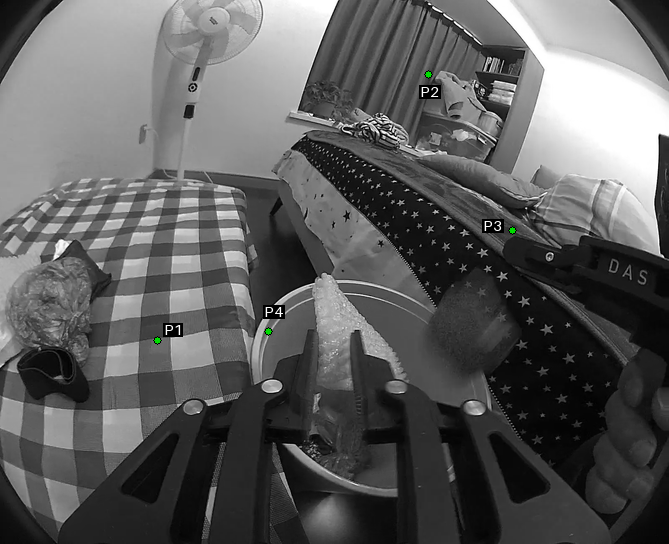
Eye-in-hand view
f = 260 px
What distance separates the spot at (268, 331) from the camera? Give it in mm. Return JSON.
{"value_mm": 230}
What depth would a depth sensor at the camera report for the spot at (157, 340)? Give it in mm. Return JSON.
{"value_mm": 160}
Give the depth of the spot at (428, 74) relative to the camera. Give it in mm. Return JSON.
{"value_mm": 1807}
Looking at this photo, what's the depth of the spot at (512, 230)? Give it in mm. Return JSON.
{"value_mm": 308}
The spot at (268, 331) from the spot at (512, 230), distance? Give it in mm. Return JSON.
{"value_mm": 351}
